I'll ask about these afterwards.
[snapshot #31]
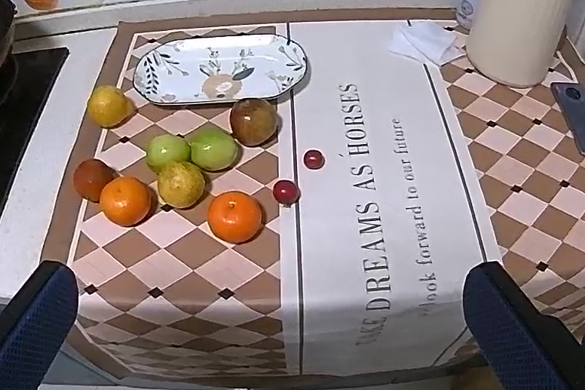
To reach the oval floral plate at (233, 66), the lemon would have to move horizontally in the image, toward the right.
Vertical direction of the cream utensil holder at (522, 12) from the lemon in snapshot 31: up
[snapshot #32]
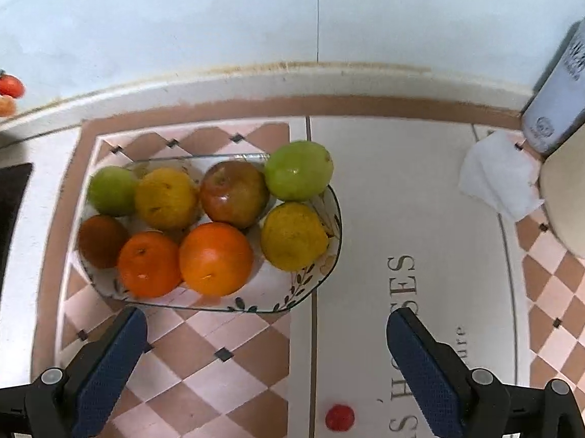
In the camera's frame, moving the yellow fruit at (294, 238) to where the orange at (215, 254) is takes 2.5 inches left, 0.5 inches down and 0.1 inches back.
